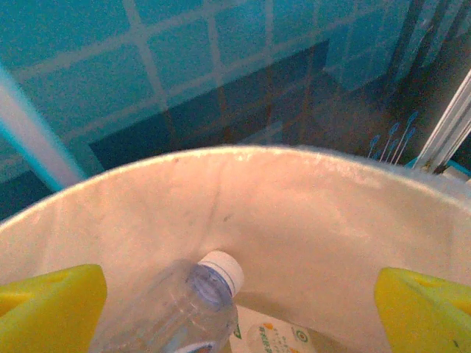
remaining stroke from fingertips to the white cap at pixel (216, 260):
74 mm
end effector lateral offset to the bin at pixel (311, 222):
Right 39 mm
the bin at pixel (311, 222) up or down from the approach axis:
Down
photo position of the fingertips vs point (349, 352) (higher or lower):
Higher
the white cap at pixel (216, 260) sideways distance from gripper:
Left 15 mm
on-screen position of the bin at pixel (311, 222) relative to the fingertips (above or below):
Above
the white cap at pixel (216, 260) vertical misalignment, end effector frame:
Down 62 mm
